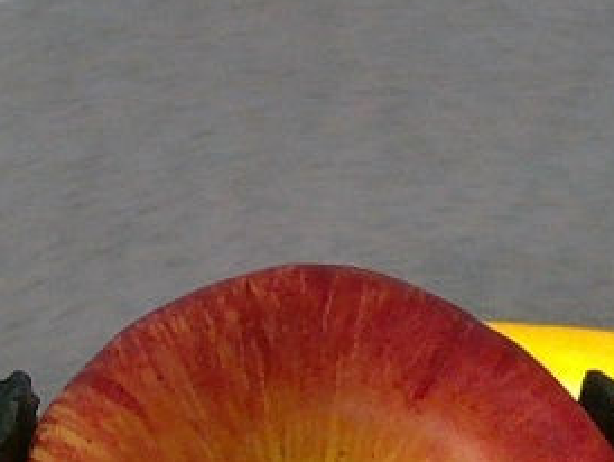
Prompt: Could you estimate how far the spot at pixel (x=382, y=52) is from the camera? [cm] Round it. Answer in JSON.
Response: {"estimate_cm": 37}

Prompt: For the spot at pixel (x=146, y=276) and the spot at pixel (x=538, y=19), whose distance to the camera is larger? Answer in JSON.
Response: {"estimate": "spot at pixel (x=538, y=19)"}

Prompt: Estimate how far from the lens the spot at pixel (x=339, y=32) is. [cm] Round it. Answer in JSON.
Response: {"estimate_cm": 38}

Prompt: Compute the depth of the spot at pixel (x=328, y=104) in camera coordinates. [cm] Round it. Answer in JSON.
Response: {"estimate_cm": 35}

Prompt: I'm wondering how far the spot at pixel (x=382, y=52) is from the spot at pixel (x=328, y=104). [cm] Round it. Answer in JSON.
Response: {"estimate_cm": 4}

